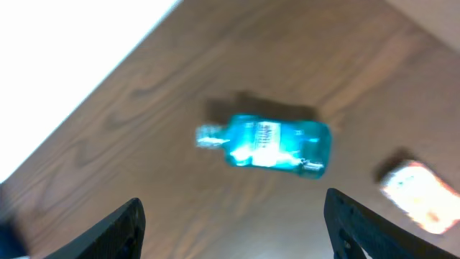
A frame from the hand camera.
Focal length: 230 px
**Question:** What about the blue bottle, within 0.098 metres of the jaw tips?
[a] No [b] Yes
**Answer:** [a]

